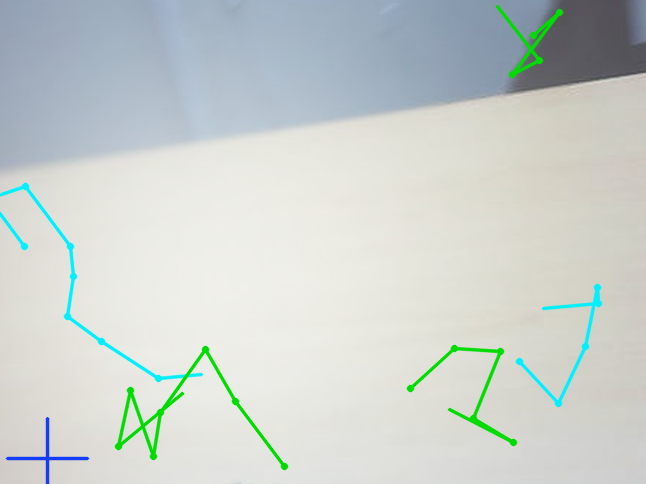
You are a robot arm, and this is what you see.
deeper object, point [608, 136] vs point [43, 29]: Point [43, 29]
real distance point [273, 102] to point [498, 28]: 0.71 m
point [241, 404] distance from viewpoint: 0.43 m
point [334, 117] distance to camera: 2.14 m
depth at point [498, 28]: 1.99 m
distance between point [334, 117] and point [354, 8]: 0.34 m
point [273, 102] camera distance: 2.12 m
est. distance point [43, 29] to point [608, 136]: 1.78 m
